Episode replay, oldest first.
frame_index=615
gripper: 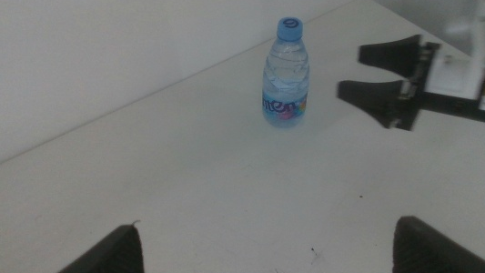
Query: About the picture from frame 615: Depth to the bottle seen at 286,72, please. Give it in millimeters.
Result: 542
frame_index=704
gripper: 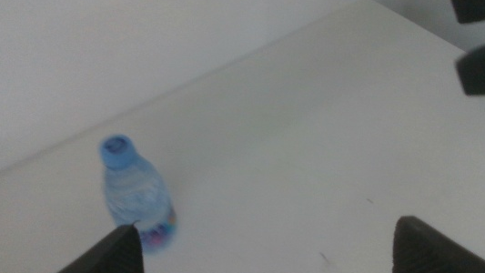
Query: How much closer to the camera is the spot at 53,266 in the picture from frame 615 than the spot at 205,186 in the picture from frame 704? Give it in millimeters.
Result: 74
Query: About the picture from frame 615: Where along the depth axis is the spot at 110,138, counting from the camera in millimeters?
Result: 619
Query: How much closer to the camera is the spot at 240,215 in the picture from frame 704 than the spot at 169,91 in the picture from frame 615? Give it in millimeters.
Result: 153
